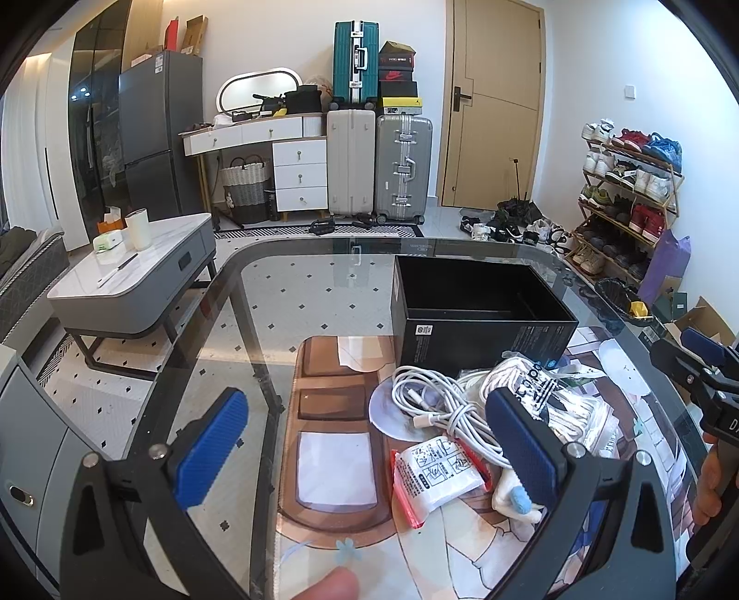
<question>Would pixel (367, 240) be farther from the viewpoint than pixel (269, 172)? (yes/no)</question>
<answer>No</answer>
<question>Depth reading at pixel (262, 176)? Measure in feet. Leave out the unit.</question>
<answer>5.5</answer>
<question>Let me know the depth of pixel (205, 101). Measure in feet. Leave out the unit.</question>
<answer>5.0</answer>
